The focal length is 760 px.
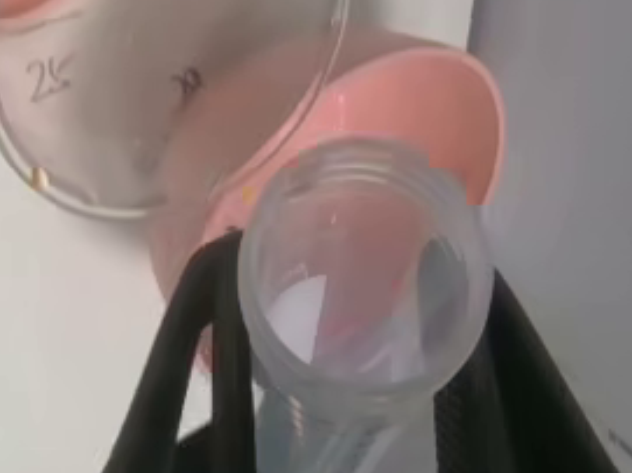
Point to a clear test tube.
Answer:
[367, 294]

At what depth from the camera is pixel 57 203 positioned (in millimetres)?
275

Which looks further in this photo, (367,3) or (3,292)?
(367,3)

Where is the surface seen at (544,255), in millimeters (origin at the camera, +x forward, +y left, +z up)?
(413, -122, -11)

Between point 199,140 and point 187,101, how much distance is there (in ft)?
0.150

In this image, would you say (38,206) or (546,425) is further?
(38,206)

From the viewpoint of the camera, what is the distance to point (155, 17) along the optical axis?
0.260 metres

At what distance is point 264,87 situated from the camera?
240 millimetres

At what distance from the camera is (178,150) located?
0.263 meters

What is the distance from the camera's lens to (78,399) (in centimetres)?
34.1

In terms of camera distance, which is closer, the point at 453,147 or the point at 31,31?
the point at 31,31

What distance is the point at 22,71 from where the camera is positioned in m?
0.239

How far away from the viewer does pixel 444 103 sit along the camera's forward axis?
1.006 feet

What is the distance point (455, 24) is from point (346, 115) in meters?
0.087

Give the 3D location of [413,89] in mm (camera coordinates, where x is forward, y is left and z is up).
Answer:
(305, -38, 57)

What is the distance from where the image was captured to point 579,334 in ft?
1.370

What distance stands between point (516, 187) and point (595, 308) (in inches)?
2.96
